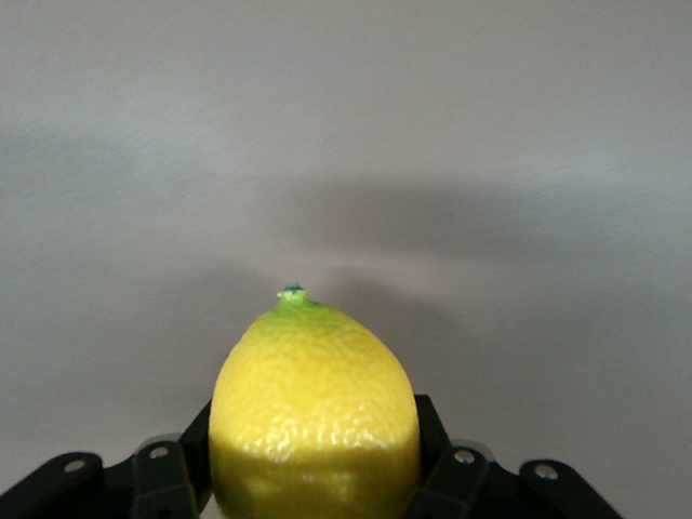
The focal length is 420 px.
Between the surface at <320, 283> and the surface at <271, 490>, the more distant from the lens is the surface at <320, 283>.
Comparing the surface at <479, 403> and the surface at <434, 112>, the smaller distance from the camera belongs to the surface at <434, 112>.
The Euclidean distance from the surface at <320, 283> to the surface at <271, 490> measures 8.8 cm.
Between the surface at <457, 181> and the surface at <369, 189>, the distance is 3.6 cm.
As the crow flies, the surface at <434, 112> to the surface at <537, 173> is 5.0 cm.
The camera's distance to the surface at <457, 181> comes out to 17.0 cm.
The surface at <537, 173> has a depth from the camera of 17.1 cm.
